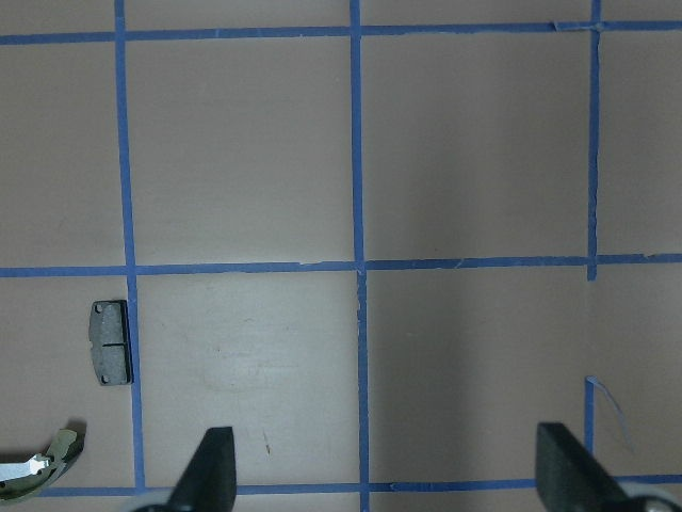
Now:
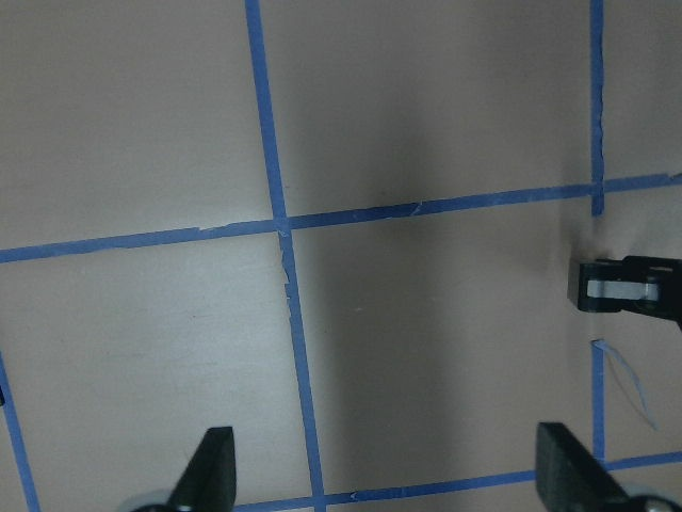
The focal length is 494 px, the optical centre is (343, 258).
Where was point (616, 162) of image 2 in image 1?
[606, 243]
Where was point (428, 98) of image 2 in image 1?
[473, 186]
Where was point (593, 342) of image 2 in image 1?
[586, 377]
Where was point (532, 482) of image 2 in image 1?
[534, 488]
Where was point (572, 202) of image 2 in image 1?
[573, 268]
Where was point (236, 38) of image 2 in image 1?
[343, 135]
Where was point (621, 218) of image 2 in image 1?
[609, 284]
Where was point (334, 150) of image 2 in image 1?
[403, 216]
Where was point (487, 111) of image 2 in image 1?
[514, 199]
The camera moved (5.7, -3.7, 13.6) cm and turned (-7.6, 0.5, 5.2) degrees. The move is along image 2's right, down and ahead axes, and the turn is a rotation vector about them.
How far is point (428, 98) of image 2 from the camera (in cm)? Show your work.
Match in image 1: (473, 186)
Lens distortion: small
Corrected for the turn = (473, 186) rotated by (7.6, -0.5, -5.2) degrees = (462, 106)
Parallax in x = 462 − 428 = 34 px
Pixels from centre = 462 − 343 = 119 px
Depth = (focal length × move right − pixels from centre × move ahead) ÷ parallax = (494 × 5.7 − 119 × 13.6) ÷ 34 = (2815.8 − 1618.4) ÷ 34 = 1197.4 ÷ 34 = 35.2 cm
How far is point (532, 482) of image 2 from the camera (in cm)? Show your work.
Match in image 1: (534, 488)
Lens distortion: small
Corrected for the turn = (534, 488) rotated by (7.6, -0.5, -5.2) degrees = (536, 395)
Parallax in y = 395 − 482 = -87 px
Pixels from centre = 395 − 258 = 137 px
Depth = (focal length × move down − pixels from centre × move ahead) ÷ parallax = (494 × (-3.7) − 137 × 13.6) ÷ (-87) = (-1827.8 − 1863.2) ÷ (-87) = -3691 ÷ (-87) = 42.4 cm
